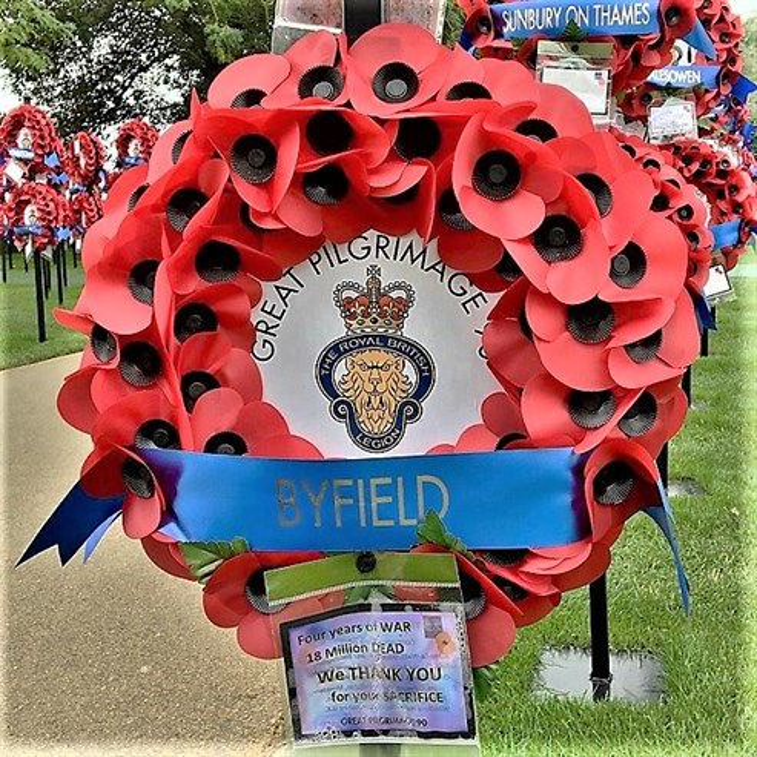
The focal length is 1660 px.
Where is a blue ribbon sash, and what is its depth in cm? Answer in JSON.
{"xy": [373, 498], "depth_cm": 110.0}
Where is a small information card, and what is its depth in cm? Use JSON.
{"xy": [378, 674], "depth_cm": 112.0}
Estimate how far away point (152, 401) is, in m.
1.129
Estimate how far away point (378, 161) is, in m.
1.093
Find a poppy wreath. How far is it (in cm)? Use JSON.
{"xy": [395, 181], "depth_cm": 109.1}
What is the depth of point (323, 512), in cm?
110.1
